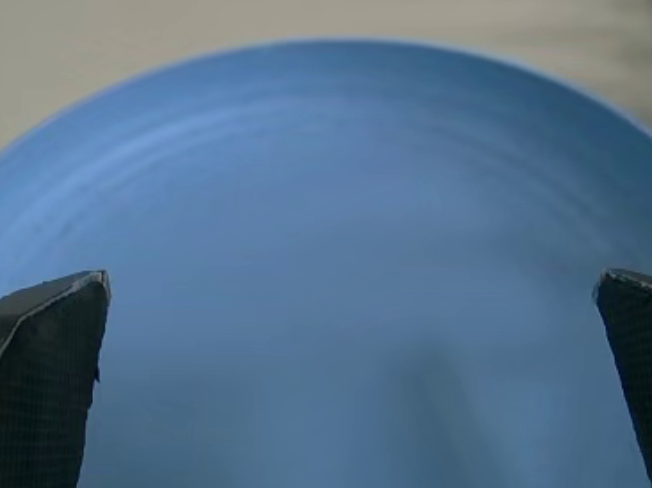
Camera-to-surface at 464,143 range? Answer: 20.7 cm
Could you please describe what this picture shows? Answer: A blue, round, plate-like dish lies on a pale beige surface, seen up close between the two dark fingers of a gripper.
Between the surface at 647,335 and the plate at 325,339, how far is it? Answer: 8.4 cm
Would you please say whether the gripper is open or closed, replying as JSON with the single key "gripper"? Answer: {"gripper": "open"}
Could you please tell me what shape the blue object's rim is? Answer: Its rim is curved, as if it were round.
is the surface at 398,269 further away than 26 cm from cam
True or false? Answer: False
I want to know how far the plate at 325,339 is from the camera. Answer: 16.4 cm
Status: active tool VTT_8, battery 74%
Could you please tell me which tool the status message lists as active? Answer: VTT_8
